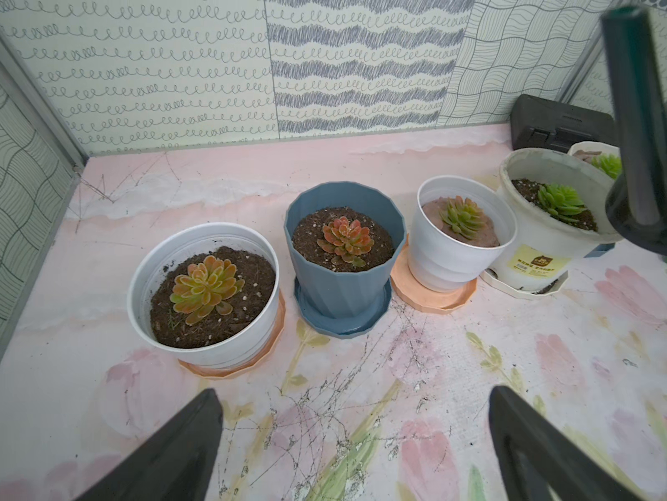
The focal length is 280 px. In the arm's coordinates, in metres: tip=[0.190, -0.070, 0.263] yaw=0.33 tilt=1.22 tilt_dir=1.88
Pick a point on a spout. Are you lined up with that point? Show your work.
Spout: at (650, 183)
Where the gripper would land if lowered vertically: (338, 481)
Gap right in the picture ~ 0.172 m
Gap up in the picture ~ 0.107 m
Picture right, in the arm's axes = (cos(yaw), sin(yaw)) = (cos(0.33), sin(0.33)) = (0.946, 0.324)
Picture up, in the arm's axes = (-sin(yaw), cos(yaw)) = (-0.324, 0.946)
Move = gap right * picture right + gap up * picture up = 0.172 * (0.946, 0.324) + 0.107 * (-0.324, 0.946) = (0.128, 0.157) m
Target = tip + move = (0.190, -0.070) + (0.128, 0.157) = (0.318, 0.087) m
Distance to move = sqrt(0.128**2 + 0.157**2) = 0.203 m
Lined up (within 0.02 m)? 0.203 >= 0.02, so no
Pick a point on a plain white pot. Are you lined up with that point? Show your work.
Plain white pot: at (445, 261)
Where the gripper would land if lowered vertically: (338, 481)
Gap right in the picture ~ 0.122 m
Gap up in the picture ~ 0.192 m
Picture right, in the arm's axes = (cos(yaw), sin(yaw)) = (cos(0.33), sin(0.33)) = (0.946, 0.324)
Picture up, in the arm's axes = (-sin(yaw), cos(yaw)) = (-0.324, 0.946)
Move = gap right * picture right + gap up * picture up = 0.122 * (0.946, 0.324) + 0.192 * (-0.324, 0.946) = (0.053, 0.221) m
Target = tip + move = (0.190, -0.070) + (0.053, 0.221) = (0.243, 0.151) m
Distance to move = sqrt(0.053**2 + 0.221**2) = 0.227 m
Lined up (within 0.02 m)? 0.227 >= 0.02, so no
